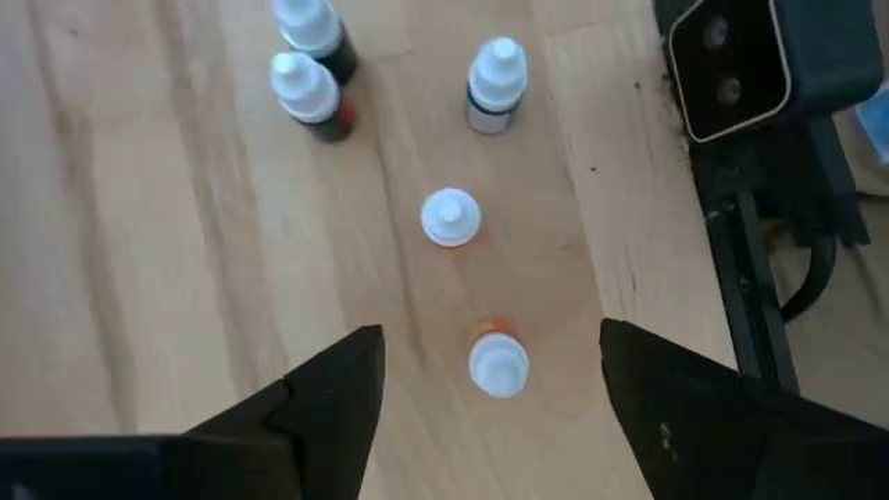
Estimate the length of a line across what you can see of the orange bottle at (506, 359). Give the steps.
Physical span: about 1.7 cm
Edges: (470, 359), (528, 359)
Span in the image = 528 - 470 = 58 px
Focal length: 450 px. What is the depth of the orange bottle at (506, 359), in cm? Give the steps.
Depth = focal length * physical span / span in the image = 450 * 1.7 / 58 = 13.2 cm
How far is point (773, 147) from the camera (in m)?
0.14
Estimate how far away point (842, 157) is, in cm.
12.5
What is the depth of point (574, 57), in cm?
16.6
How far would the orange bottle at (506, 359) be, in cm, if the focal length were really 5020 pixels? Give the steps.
Depth = focal length * physical span / span in the image = 5020 * 1.7 / 58 = 147.1 cm
